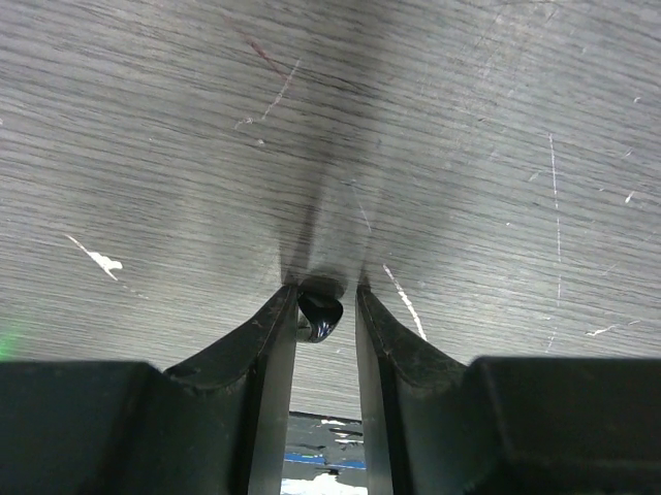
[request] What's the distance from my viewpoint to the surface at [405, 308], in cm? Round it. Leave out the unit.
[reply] 15
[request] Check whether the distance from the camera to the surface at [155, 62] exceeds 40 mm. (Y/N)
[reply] Y
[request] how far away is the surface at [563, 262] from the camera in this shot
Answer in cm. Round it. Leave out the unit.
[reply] 13
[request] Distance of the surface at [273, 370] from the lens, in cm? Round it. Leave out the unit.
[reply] 8
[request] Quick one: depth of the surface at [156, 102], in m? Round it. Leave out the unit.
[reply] 0.10
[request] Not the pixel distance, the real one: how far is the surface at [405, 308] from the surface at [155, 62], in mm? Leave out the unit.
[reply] 113
